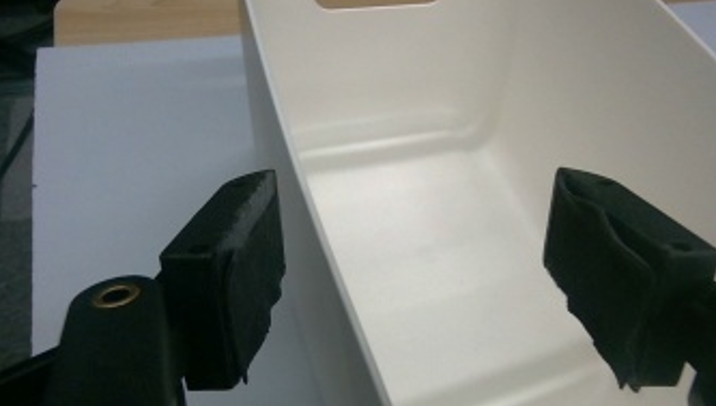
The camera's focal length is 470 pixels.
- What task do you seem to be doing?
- I seem to be reaching over an empty white bin, perhaps to pick it up or to place or pick something in it.
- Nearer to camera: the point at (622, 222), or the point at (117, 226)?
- The point at (622, 222)
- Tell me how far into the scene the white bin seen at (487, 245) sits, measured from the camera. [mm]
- 293 mm
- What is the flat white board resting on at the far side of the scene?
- The white board appears to be lying on a light wooden surface.
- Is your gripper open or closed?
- My gripper is open, with its two dark fingers spread apart.
